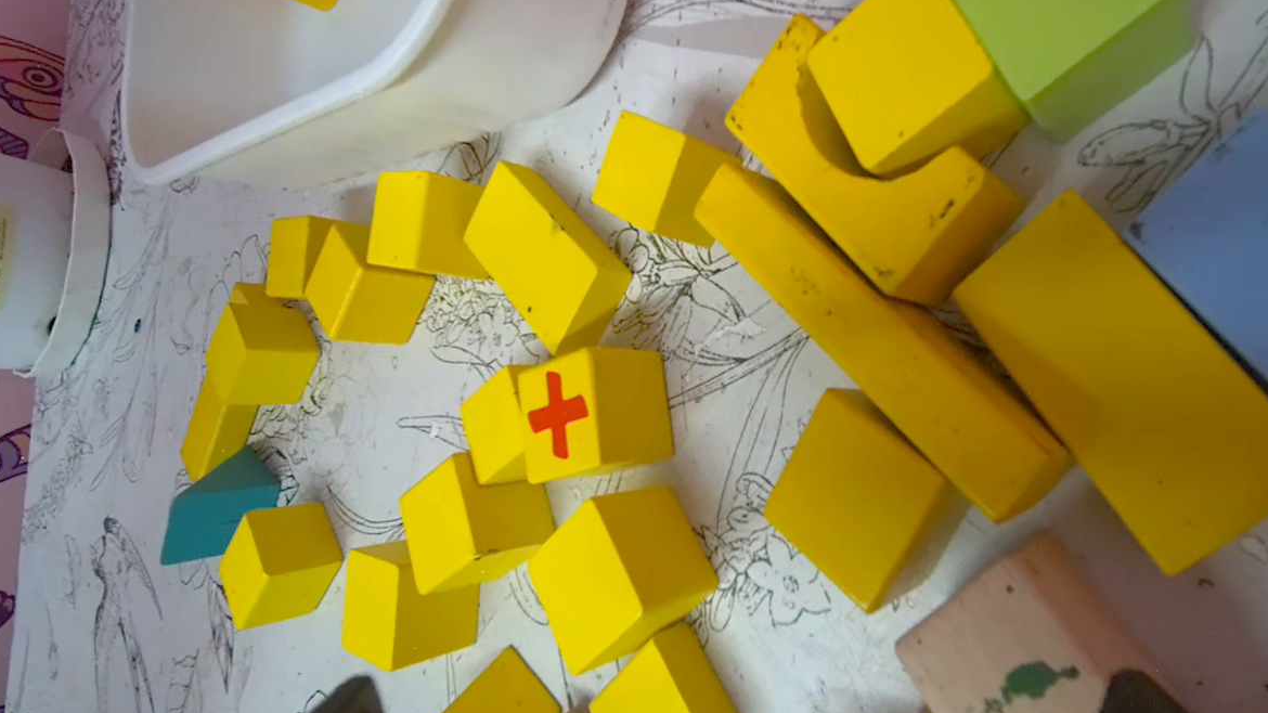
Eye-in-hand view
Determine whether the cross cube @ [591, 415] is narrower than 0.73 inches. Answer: no
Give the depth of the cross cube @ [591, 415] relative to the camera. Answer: I'd estimate 7.3 inches.
